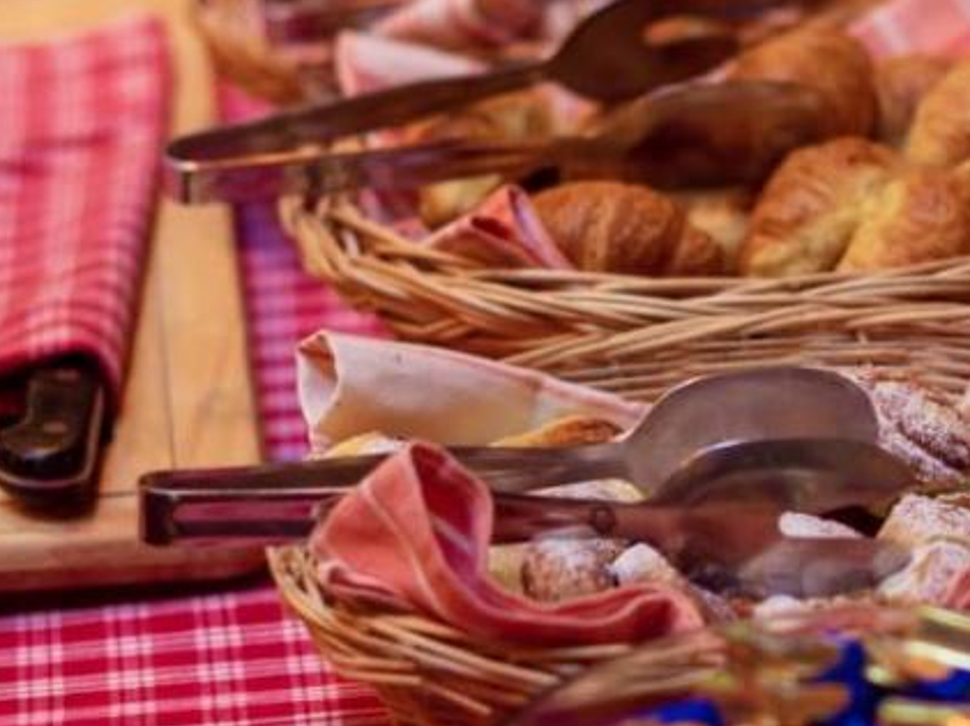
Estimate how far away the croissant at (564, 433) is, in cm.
118.6
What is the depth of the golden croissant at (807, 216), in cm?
134.0
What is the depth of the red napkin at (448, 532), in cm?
103.3
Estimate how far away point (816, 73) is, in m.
1.440
